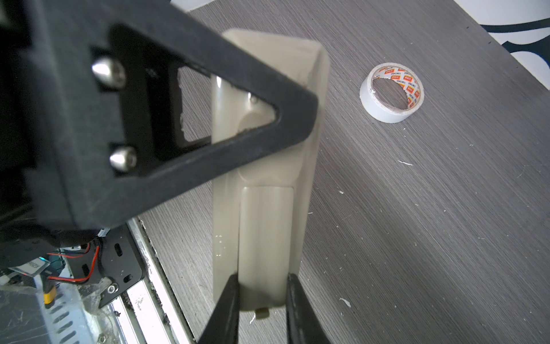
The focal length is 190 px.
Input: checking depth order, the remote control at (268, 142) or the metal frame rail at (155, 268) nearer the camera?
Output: The remote control
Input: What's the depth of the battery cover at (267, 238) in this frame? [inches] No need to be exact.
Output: 4 in
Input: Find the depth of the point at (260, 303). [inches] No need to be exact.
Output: 4 in
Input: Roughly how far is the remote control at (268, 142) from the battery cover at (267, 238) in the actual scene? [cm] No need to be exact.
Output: 4 cm
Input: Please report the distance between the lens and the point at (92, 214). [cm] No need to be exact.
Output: 6 cm
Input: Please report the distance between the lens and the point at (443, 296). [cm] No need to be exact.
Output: 26 cm
